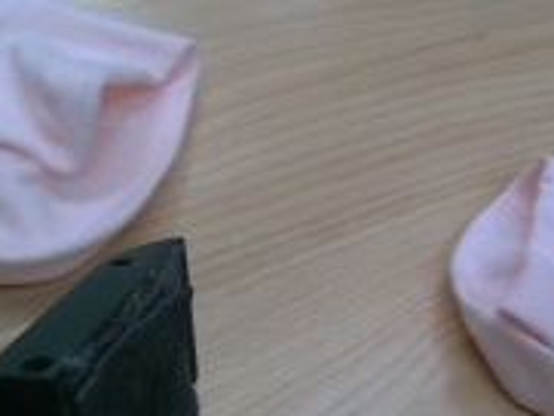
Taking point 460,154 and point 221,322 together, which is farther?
point 460,154

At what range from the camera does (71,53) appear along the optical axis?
0.201 meters

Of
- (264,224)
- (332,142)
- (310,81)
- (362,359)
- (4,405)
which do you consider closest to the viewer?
(4,405)

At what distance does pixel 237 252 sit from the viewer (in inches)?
6.99

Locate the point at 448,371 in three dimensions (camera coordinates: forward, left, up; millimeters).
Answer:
(159, -43, -41)

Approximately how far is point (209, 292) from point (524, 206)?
9.5 cm

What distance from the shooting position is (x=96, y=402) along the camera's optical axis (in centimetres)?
7.1

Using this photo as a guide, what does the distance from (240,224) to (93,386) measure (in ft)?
0.378

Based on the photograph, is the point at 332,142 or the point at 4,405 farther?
the point at 332,142

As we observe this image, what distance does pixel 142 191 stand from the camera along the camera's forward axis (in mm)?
175

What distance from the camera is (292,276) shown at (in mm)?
174

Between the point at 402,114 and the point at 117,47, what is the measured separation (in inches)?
3.70

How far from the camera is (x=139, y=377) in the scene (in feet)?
0.272

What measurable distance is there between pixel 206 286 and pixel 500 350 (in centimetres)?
7.4

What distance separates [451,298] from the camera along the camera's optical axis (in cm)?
17.6

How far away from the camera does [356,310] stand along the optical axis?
16.9 centimetres

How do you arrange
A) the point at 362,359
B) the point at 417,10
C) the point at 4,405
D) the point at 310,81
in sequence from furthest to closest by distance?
the point at 417,10
the point at 310,81
the point at 362,359
the point at 4,405

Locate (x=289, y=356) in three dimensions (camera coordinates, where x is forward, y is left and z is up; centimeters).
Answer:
(15.7, -0.3, -3.5)

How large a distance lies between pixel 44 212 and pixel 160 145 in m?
0.042

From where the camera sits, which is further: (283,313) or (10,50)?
(10,50)

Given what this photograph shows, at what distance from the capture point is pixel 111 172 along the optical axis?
18.3 cm

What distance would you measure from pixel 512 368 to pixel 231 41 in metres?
0.154

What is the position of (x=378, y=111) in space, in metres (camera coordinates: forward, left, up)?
(0.232, -0.035, 0.033)
